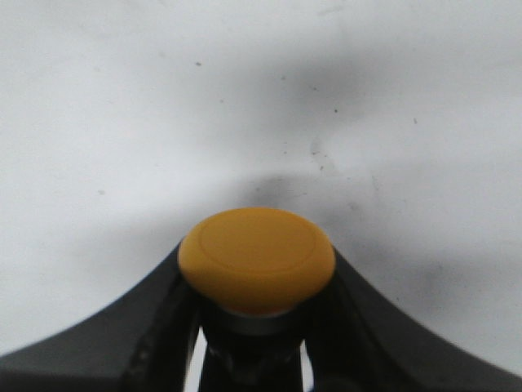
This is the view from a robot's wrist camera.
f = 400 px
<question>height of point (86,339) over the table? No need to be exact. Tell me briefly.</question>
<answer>Relative to the table, the height of point (86,339) is 0.10 m.</answer>
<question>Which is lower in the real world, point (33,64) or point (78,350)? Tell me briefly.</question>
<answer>The one that's lower is point (33,64).</answer>
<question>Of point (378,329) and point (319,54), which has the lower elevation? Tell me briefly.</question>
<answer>The one that's lower is point (319,54).</answer>
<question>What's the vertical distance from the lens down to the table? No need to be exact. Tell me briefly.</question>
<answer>The lens's height over the table is 0.16 m.</answer>
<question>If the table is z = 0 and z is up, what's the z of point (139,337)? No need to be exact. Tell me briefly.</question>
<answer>Point (139,337) is 0.10 m above the table.</answer>
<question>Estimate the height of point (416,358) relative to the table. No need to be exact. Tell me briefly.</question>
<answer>Relative to the table, the height of point (416,358) is 0.10 m.</answer>
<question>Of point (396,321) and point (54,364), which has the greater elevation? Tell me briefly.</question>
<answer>The one that's higher is point (54,364).</answer>
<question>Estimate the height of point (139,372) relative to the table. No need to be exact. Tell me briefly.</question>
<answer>Measured up from the table, point (139,372) is at 0.11 m.</answer>
